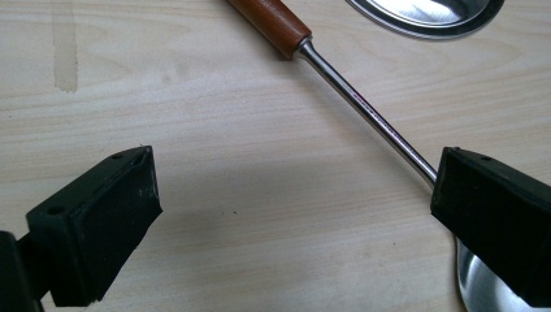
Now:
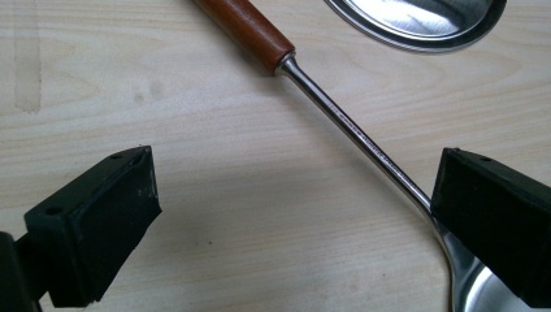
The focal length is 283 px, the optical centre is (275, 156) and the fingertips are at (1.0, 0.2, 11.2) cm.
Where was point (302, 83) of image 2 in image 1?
[319, 66]
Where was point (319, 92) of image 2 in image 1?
[335, 75]
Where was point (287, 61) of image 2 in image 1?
[305, 45]
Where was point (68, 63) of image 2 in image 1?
[101, 46]
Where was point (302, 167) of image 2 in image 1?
[317, 144]
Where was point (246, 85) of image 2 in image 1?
[265, 68]
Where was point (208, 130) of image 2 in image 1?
[230, 109]
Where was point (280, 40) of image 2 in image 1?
[298, 25]
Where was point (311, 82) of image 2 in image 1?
[327, 65]
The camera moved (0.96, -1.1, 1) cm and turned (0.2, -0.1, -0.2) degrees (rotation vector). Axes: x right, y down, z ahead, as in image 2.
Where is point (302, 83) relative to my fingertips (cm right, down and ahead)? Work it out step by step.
In image 1: (319, 66)
Lens distortion: small
Without the rotation = (319, 66) rotated by (-0.2, 0.1, 0.2) degrees = (320, 67)
Parallax in x = 320 - 302 = 18 px
Pixels from centre = 320 - 275 = 45 px
Depth = (focal length × move right - pixels from centre × move ahead) / parallax = (283 × 0.96 - 45 × 1) / 18 = (271.68 - 45) / 18 = 226.68 / 18 = 12.6 cm
Right of the camera = (x - centre x) × depth / focal length = (302 - 275) × 12.6 / 283 = 1.2 cm
Down from the camera = (y - centre y) × depth / focal length = (83 - 156) × 12.6 / 283 = -3.3 cm
Offset = (right, down, depth) - fingertips = (1.2, -3.3, 12.6) - (1.0, 0.2, 11.2) = (0.2, -3.5, 1.4) cm
If I closed now, would that point be between the fingertips? no
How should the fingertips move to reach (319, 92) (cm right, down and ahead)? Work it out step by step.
In image 1: (335, 75)
Lens distortion: small
Without the rotation = (335, 75) rotated by (-0.2, 0.1, 0.2) degrees = (336, 76)
Parallax in x = 336 - 319 = 17 px
Pixels from centre = 336 - 275 = 61 px
Depth = (focal length × move right - pixels from centre × move ahead) / parallax = (283 × 0.96 - 61 × 1) / 17 = (271.68 - 61) / 17 = 210.68 / 17 = 12.4 cm
Right of the camera = (x - centre x) × depth / focal length = (319 - 275) × 12.4 / 283 = 1.9 cm
Down from the camera = (y - centre y) × depth / focal length = (92 - 156) × 12.4 / 283 = -2.8 cm
Offset = (right, down, depth) - fingertips = (1.9, -2.8, 12.4) - (1.0, 0.2, 11.2) = (0.9, -3.0, 1.2) cm
If I closed now, would that point be between the fingertips? no
